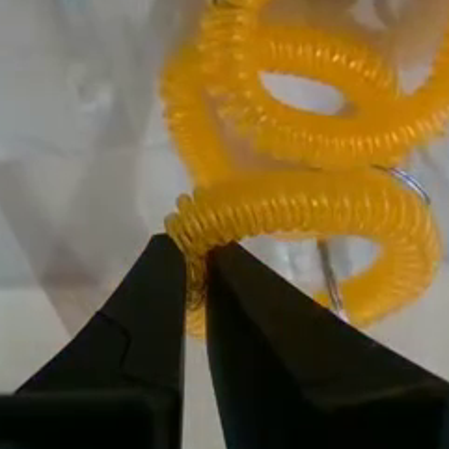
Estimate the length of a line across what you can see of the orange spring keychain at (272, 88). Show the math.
Physical size ≈ 5.0 cm
Opposite edges: (171, 57), (433, 138)
Size in the image = √((433 − 171)² + (138 − 57)²) = 274 px
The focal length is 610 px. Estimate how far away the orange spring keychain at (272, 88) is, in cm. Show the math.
Distance from the camera = focal length × physical size / size in the image = 610 × 5.0 / 274 = 11.1 cm
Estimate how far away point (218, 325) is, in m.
0.089
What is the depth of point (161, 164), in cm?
14.9
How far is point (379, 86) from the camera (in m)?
0.108
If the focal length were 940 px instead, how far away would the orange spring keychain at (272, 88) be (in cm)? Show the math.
Distance from the camera = focal length × physical size / size in the image = 940 × 5.0 / 274 = 17.2 cm
